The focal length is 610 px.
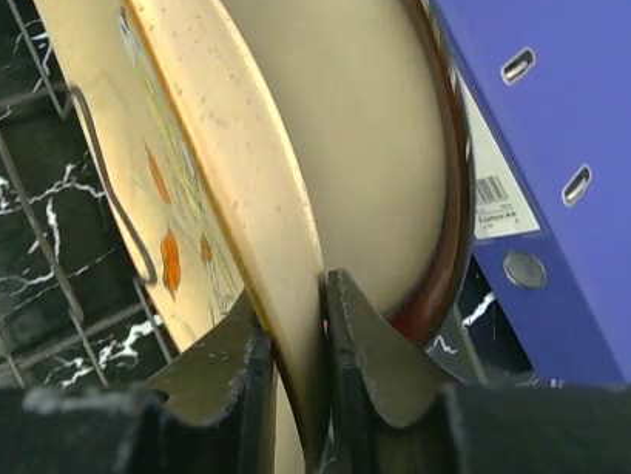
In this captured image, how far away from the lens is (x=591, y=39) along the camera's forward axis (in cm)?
40.3

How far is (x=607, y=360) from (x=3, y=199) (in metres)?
0.346

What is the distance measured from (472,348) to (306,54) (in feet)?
0.912

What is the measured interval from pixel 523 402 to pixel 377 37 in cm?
15.2

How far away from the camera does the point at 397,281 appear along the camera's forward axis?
0.192m

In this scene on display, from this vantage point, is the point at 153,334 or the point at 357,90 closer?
the point at 357,90

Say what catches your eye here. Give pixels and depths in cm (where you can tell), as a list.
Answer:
- blue binder [553,130]: 35.0 cm
- red-rimmed cream bowl [321,84]: 18.7 cm
- cream painted plate [199,176]

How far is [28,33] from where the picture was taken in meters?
0.289

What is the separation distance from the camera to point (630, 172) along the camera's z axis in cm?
39.8

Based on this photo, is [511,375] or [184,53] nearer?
[184,53]

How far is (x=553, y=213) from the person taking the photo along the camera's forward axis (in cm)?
34.3

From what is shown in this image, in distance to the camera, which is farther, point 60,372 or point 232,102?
point 60,372

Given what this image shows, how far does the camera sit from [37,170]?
0.289 metres

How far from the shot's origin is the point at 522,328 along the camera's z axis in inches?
15.86

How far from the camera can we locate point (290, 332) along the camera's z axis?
0.108 m

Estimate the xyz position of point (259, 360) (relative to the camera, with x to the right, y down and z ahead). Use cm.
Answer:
(-0.8, 1.8, 8.9)

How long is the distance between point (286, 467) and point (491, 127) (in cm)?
25.6

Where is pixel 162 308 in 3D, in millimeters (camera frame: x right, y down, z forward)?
(-66, 30, 263)
